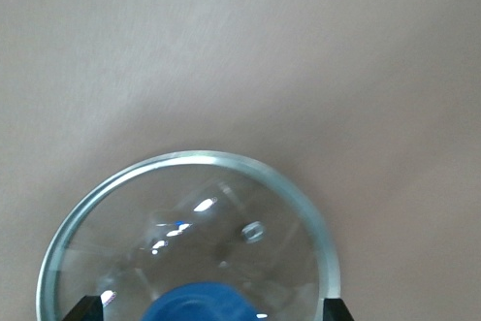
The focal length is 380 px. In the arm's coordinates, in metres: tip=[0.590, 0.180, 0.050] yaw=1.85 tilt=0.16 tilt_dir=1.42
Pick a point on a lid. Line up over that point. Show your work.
Lid: pixel (217, 222)
Spot straight below the gripper: (213, 298)
Gap right in the image ~ 0.007 m
Gap up in the image ~ 0.020 m
Image right, in the arm's axes = (cos(yaw), sin(yaw)) = (cos(1.85), sin(1.85)) = (-0.276, 0.961)
Image up, in the arm's axes = (-sin(yaw), cos(yaw)) = (-0.961, -0.276)
Move = gap right * image right + gap up * image up = 0.007 * (-0.276, 0.961) + 0.020 * (-0.961, -0.276) = (-0.021, 0.001) m
New position = tip + move = (0.590, 0.180) + (-0.021, 0.001) = (0.569, 0.181) m
Length of the move = sqrt((-0.021)**2 + 0.001**2) = 0.021 m
Already lined up (within 0.02 m)? 0.021 >= 0.02, so no
